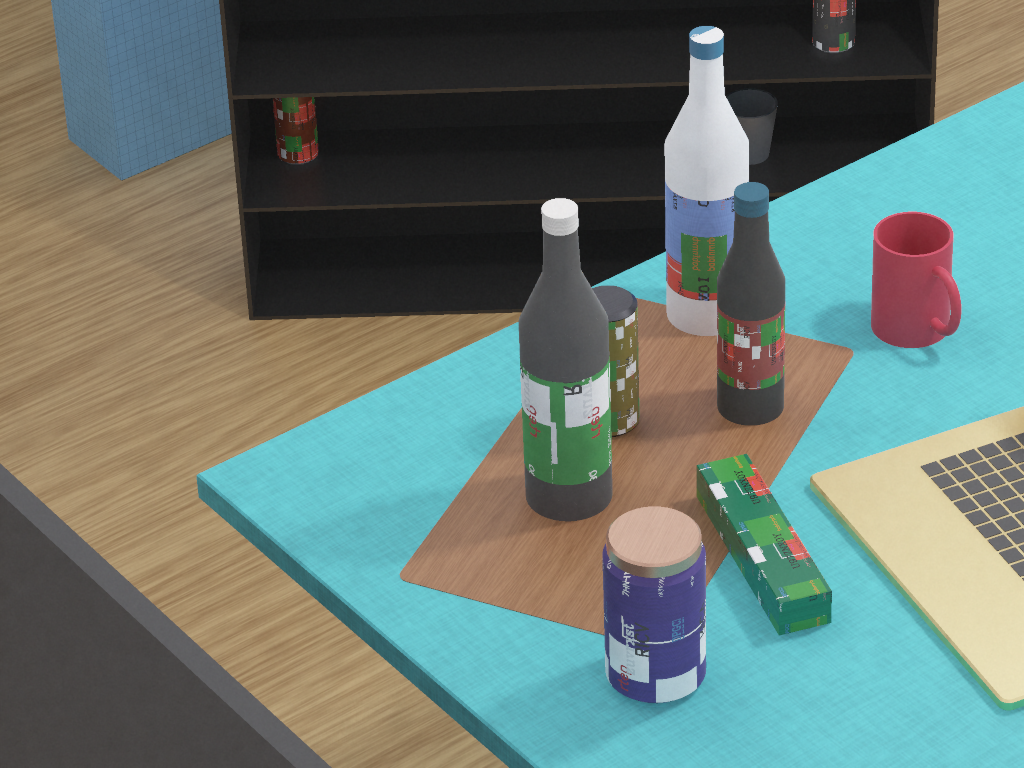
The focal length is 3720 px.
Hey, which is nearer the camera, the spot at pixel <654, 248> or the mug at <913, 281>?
The mug at <913, 281>.
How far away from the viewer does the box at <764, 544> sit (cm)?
312 centimetres.
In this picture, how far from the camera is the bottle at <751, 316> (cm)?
324 centimetres.
